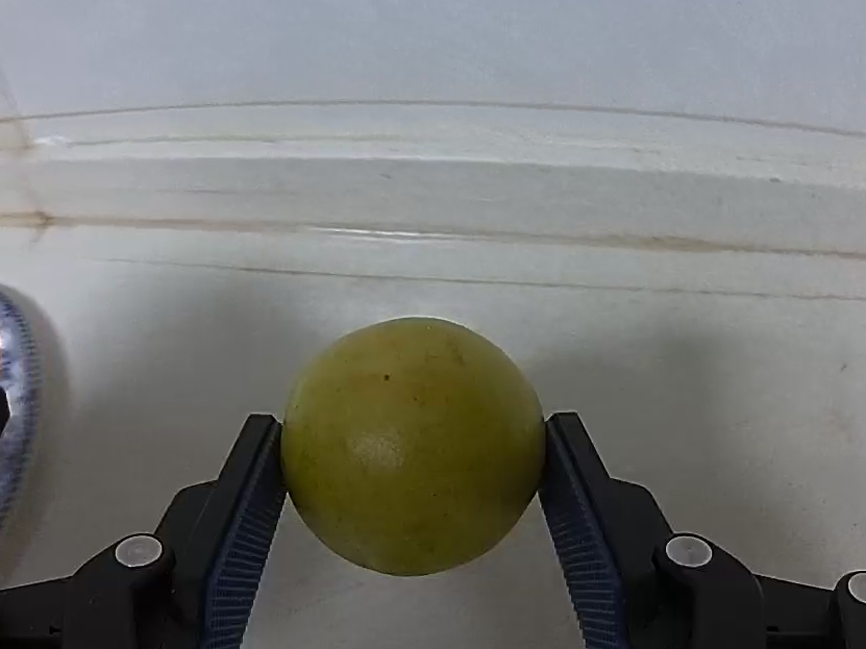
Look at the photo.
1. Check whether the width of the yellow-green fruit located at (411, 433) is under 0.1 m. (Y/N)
Y.
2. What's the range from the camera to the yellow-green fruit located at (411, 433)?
9.6 cm.
